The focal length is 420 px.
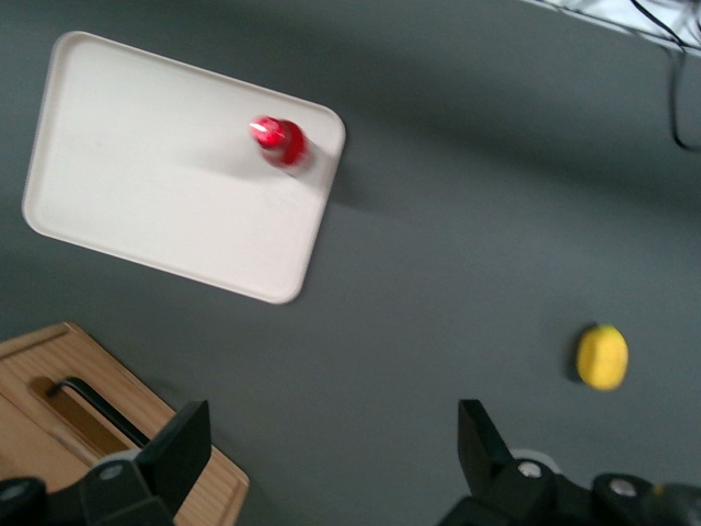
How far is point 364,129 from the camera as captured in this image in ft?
1.81

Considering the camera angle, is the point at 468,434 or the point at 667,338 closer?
the point at 468,434

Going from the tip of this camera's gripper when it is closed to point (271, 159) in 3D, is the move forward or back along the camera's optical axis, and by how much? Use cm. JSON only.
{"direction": "forward", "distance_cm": 27.8}

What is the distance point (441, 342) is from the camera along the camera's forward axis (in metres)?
0.59

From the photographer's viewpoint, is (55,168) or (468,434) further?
(55,168)

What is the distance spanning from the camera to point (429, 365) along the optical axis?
59.2cm

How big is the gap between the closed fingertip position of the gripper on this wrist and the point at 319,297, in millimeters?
425

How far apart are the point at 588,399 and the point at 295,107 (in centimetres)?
57.6

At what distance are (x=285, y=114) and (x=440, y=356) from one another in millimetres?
389

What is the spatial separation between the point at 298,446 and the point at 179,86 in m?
0.52

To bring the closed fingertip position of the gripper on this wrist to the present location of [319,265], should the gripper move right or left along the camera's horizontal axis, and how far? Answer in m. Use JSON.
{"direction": "left", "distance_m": 0.039}

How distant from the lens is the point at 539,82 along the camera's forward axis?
0.55 meters

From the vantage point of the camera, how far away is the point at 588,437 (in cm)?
61.0

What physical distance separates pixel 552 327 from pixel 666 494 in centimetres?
54.7

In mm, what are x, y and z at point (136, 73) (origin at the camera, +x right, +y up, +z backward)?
(-282, 244, -538)

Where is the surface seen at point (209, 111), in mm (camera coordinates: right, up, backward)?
(-189, 198, -545)

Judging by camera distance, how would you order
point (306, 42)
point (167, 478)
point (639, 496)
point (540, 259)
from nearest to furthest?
point (639, 496)
point (167, 478)
point (306, 42)
point (540, 259)

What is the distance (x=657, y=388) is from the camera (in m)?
0.60

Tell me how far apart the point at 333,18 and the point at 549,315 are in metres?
0.49

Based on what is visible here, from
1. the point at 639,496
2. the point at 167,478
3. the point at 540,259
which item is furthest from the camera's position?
the point at 540,259

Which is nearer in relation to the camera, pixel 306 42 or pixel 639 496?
pixel 639 496

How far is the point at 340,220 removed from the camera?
1.857ft

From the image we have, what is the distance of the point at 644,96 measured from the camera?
1.812ft

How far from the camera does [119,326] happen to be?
579 millimetres

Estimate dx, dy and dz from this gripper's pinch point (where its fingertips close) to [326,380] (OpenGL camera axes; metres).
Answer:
(-0.030, -0.112, -0.438)

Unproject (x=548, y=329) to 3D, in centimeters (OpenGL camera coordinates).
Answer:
(27.0, -9.2, -58.9)

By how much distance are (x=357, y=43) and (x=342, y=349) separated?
0.41 metres
